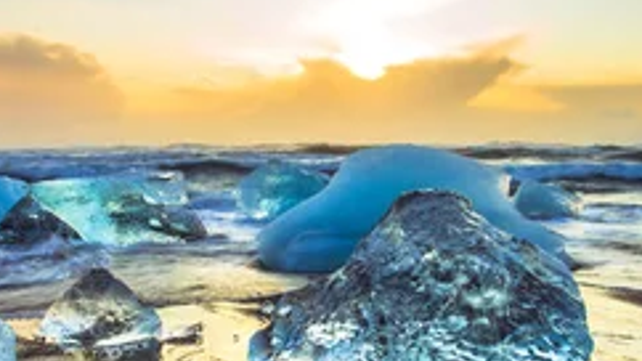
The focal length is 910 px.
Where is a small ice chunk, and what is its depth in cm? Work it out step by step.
Location: (436, 338)
Endpoints: (258, 333), (592, 346)
Size in the image = √((592 - 258)² + (346 - 333)²) = 334 px
Physical size ≈ 58.0 cm
Distance = focal length × physical size / size in the image = 910 × 58.0 / 334 = 158.0 cm
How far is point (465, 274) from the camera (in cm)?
161.0
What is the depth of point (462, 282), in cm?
160.1
